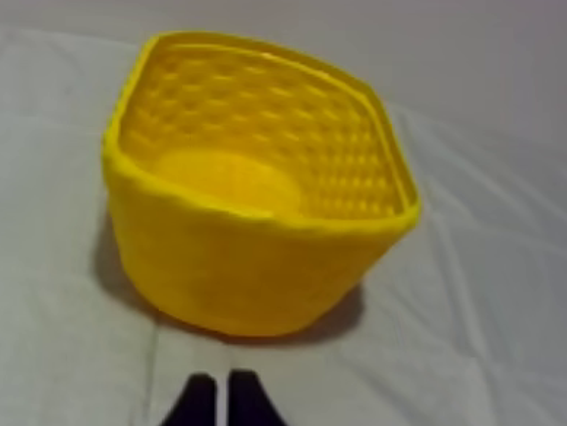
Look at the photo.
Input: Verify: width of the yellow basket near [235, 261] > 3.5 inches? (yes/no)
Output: Yes
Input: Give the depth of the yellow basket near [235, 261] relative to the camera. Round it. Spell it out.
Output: Eleven inches
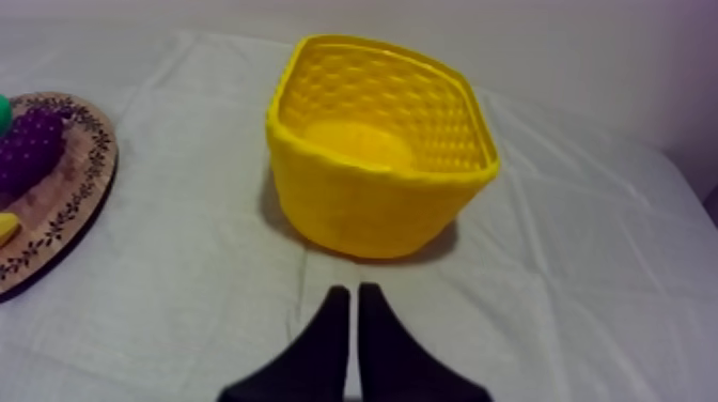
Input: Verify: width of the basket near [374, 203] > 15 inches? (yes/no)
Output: No
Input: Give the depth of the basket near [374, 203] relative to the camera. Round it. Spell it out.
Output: Eleven inches
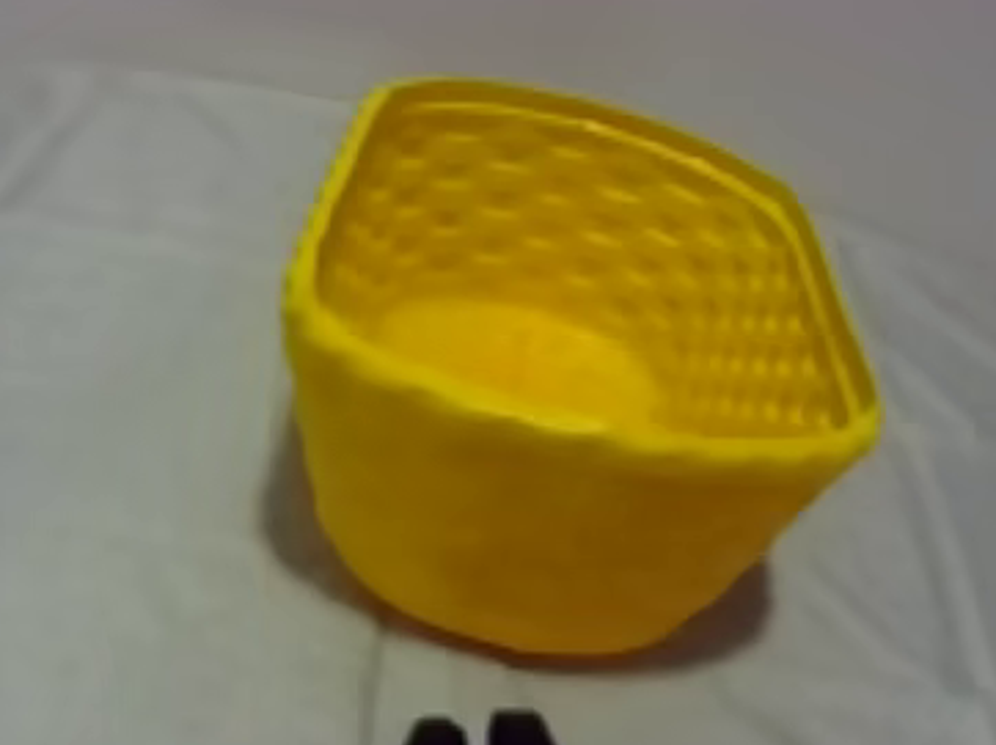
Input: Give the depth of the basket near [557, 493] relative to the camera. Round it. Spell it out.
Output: Eleven inches
